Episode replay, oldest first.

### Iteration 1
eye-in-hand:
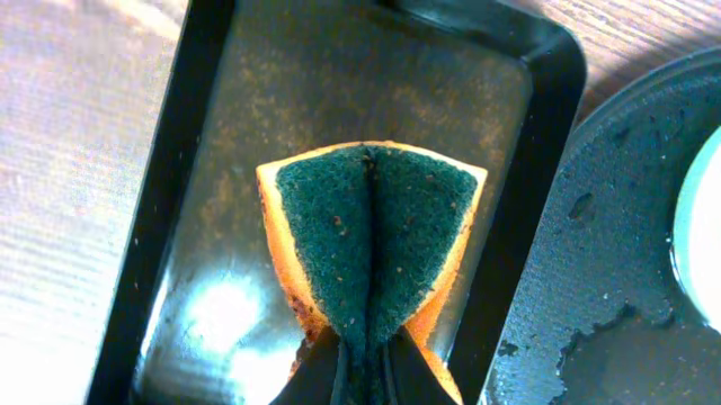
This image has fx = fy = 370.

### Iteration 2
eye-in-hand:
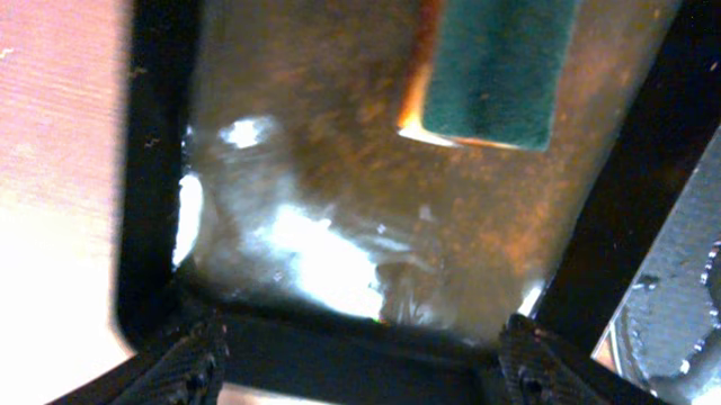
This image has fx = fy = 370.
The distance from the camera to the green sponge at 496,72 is 12.0 cm.
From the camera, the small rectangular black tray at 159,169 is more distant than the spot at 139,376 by 7.8 cm.
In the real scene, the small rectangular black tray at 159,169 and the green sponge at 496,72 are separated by 12.8 cm, point to point.
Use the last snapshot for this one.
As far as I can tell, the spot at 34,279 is 17.7 cm from the camera.
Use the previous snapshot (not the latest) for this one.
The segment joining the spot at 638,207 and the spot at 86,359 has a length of 34.3 cm.
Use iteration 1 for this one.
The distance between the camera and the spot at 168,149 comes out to 16.8 cm.
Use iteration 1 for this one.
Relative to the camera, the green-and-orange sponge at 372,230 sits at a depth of 8.9 cm.
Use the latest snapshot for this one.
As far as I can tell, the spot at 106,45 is 14.4 cm from the camera.
